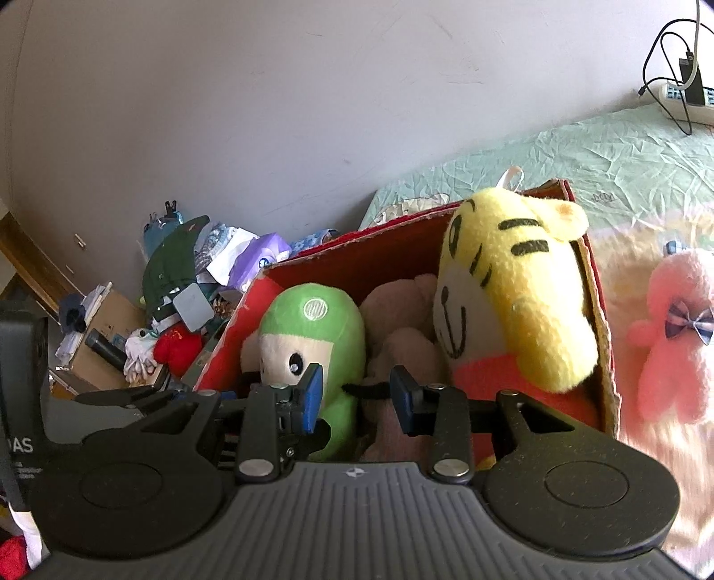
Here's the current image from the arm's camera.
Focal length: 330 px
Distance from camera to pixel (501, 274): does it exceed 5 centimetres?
Yep
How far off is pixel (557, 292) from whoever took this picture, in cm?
11.1 centimetres
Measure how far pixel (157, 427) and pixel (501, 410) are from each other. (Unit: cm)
8.8 centimetres
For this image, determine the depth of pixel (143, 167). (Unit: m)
0.784 metres
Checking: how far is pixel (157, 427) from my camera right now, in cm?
6.6 centimetres
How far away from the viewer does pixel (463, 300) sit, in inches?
5.9 inches
